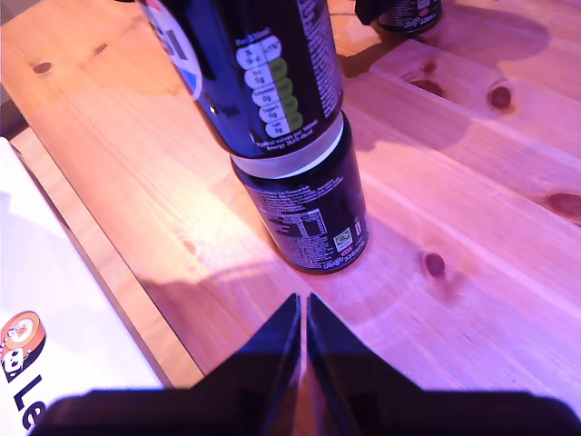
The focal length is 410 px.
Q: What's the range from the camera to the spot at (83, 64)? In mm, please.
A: 517
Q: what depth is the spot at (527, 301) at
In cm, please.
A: 23.6
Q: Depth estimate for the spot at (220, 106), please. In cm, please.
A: 15.3
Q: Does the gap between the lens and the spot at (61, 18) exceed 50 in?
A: no
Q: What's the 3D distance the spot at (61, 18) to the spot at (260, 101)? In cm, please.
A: 62.8
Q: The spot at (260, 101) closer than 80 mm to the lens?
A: no
